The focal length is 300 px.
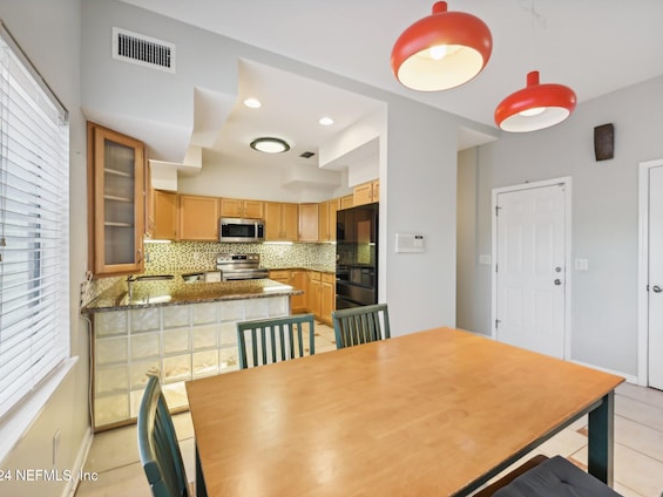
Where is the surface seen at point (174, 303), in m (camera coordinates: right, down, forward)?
(-1.15, 0.40, 2.25)

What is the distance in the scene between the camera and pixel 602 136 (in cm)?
284

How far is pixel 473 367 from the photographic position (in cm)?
138

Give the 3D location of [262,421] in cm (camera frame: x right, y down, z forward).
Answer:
(-22, 55, 97)

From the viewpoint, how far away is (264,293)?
99.7 inches

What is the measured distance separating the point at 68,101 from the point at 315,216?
14.2ft

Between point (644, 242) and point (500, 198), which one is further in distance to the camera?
point (500, 198)

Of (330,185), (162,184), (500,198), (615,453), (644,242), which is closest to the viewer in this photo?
(615,453)

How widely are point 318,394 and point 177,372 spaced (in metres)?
1.74

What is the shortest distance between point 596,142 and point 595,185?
43 cm

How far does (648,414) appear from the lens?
7.25 ft

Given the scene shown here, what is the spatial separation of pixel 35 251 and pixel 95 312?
79cm

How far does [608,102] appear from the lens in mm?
2857

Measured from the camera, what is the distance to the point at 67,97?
1650 mm

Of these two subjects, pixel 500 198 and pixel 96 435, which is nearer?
pixel 96 435

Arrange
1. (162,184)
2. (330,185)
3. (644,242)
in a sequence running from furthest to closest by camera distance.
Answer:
(330,185) > (162,184) > (644,242)

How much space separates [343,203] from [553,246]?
2944 mm

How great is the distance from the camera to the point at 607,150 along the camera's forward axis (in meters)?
2.83

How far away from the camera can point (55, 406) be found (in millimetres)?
1465

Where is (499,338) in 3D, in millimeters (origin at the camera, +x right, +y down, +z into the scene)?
(2167, 1156, 3762)

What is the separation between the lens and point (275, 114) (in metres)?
3.26

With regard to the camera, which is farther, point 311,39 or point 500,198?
point 500,198

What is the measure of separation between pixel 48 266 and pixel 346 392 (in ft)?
5.09
